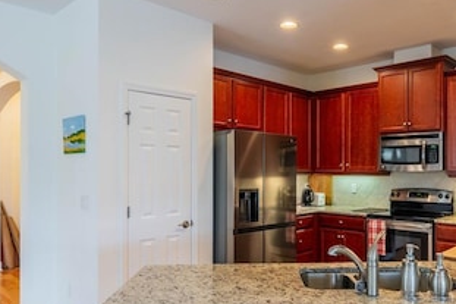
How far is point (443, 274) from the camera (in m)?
1.521
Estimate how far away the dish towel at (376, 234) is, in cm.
444.9
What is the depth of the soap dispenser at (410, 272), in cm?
152.8
